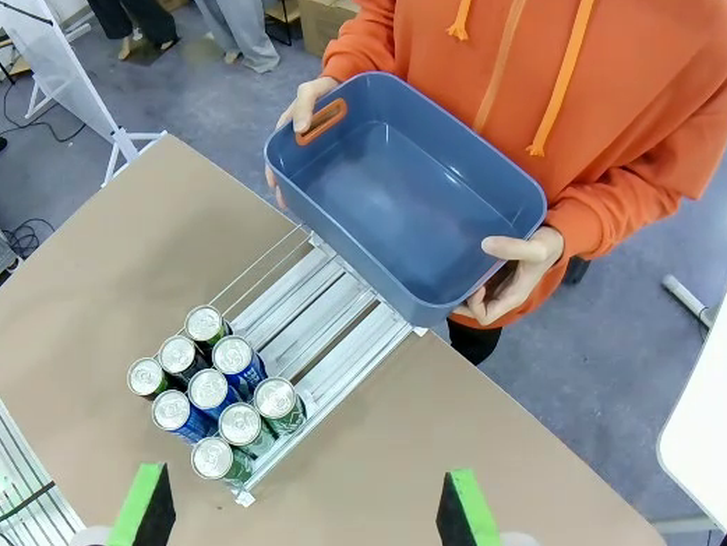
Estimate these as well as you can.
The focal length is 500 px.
For the can @ (216, 460), the width is four centimetres.
From where the picture was taken, the can @ (216, 460) is about fifty-eight centimetres away.
The distance between the lens and the blue tub is sixty-one centimetres.
